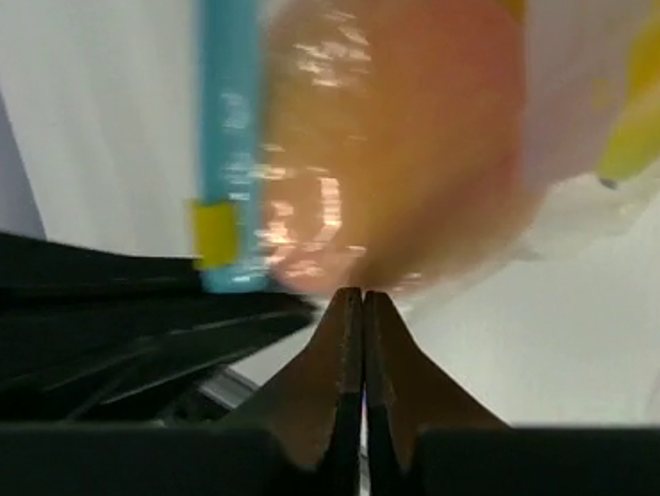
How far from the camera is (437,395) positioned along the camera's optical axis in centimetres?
8.9

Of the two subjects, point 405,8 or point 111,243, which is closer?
point 405,8

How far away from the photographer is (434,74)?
142 millimetres

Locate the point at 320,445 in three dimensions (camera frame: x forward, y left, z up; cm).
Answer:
(7.1, 0.1, -2.0)

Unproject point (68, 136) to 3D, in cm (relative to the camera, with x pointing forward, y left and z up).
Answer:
(59.8, 22.0, 9.4)

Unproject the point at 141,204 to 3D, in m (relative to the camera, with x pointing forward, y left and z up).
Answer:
(0.559, 0.148, 0.035)

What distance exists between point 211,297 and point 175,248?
397 mm

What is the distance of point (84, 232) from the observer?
0.66 m

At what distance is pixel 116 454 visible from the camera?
35mm

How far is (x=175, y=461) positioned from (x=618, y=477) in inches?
0.83

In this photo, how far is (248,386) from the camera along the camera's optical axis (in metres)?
0.55

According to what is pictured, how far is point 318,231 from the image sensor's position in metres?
0.15

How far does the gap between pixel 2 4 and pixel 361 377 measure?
599 mm

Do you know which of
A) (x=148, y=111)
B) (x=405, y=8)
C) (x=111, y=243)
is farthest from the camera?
(x=111, y=243)

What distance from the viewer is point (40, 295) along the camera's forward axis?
153 mm

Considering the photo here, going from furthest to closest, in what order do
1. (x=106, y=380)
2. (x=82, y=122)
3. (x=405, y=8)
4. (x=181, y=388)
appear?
(x=82, y=122), (x=181, y=388), (x=106, y=380), (x=405, y=8)

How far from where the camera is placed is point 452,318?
369mm

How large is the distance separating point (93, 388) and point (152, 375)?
0.01 m

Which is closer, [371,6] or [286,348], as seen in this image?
[371,6]

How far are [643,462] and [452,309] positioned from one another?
1.107 feet

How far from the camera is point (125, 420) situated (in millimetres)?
185

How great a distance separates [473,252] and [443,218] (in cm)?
1.3

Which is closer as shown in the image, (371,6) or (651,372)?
(371,6)
